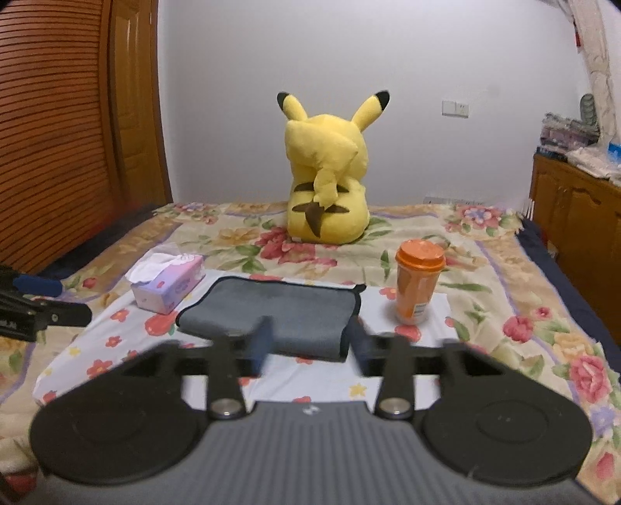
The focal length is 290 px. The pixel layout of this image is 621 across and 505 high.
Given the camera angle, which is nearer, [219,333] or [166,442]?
[166,442]

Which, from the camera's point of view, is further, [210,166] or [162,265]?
[210,166]

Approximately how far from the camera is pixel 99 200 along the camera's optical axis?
84.4 centimetres

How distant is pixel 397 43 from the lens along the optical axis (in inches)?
51.65

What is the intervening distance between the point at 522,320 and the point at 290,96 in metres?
0.92

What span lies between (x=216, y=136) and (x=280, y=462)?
2050mm

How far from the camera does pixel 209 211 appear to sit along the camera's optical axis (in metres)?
1.09

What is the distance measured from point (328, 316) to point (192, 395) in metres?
0.26

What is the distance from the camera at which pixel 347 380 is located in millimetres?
382

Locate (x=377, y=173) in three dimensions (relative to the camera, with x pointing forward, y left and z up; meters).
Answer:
(1.719, -0.403, 0.510)

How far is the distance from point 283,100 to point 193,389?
0.86 m

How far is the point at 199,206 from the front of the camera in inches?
44.73

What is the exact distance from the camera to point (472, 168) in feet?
5.13

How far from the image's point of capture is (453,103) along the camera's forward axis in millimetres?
1410

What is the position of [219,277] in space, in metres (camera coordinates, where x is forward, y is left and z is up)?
(0.646, 0.218, -0.051)

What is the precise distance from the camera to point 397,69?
1.39 metres

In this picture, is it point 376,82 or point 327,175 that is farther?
point 376,82

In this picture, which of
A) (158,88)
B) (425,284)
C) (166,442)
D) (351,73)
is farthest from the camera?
(158,88)

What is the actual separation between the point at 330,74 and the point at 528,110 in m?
1.30

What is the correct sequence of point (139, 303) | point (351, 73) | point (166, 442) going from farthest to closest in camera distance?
point (351, 73) → point (139, 303) → point (166, 442)

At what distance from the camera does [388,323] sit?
1.620 ft

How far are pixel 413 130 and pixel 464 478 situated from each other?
1.80m

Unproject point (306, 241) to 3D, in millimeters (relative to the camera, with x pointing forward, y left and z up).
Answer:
(822, 19, 39)
